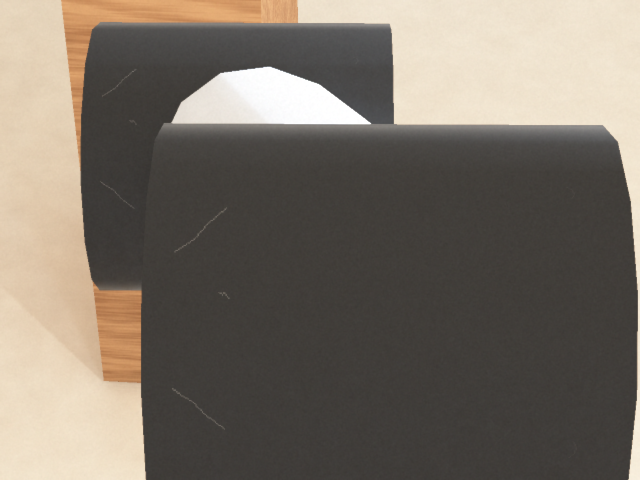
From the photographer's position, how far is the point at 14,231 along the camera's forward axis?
2.606 m

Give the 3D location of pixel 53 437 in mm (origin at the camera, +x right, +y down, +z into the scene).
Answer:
(-358, 266, 2264)

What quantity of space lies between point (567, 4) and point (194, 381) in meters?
2.926

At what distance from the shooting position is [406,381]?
0.914ft

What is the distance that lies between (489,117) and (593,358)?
8.489ft

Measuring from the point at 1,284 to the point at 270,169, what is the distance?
89.24 inches

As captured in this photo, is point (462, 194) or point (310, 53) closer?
point (462, 194)

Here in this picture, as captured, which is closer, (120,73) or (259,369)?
(259,369)

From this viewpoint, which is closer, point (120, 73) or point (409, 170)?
point (409, 170)

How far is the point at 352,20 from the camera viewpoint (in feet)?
10.118

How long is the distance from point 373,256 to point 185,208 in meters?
0.033

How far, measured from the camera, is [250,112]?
1.281 ft

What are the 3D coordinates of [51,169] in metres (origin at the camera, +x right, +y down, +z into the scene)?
(-0.435, -0.114, 2.731)

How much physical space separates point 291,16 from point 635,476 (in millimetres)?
792

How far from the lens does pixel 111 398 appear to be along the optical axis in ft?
7.618

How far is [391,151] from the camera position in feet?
0.971

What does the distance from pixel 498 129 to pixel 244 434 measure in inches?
2.95

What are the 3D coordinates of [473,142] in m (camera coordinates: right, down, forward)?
(0.027, -0.017, 0.298)

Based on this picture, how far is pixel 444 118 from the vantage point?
2.842 metres

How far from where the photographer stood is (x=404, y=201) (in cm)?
28.5

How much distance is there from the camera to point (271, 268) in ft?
0.919
